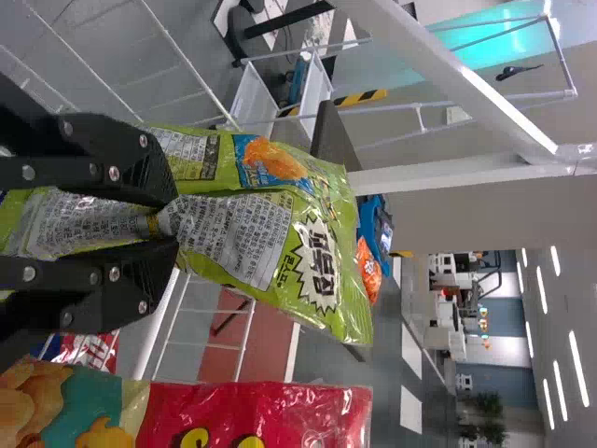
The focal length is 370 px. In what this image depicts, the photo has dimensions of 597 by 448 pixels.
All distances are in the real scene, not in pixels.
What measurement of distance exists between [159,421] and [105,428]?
0.024 m

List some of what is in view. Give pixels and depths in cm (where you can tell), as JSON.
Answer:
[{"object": "red bag", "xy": [262, 411], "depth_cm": 18.6}, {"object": "creased green bag", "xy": [253, 234]}]

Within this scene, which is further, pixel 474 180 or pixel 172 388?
pixel 474 180

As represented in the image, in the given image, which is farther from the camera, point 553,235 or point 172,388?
point 553,235

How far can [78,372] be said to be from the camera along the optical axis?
0.657 ft

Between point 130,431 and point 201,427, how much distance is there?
1.29 inches

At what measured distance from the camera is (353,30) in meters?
4.626

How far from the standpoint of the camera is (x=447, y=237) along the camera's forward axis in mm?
2126

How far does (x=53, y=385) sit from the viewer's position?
0.616 ft

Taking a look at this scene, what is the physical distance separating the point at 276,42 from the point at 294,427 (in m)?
2.882

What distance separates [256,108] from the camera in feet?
7.370

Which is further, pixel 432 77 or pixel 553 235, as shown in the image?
pixel 553 235

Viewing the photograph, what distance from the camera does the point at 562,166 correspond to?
0.238 m

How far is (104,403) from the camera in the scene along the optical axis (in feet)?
0.596

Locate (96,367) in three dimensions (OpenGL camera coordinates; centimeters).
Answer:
(-15.6, -11.0, -27.5)

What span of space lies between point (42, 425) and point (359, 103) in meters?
2.174

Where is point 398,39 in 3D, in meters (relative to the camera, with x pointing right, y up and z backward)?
(0.049, 0.093, -0.186)

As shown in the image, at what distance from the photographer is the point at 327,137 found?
1298 millimetres
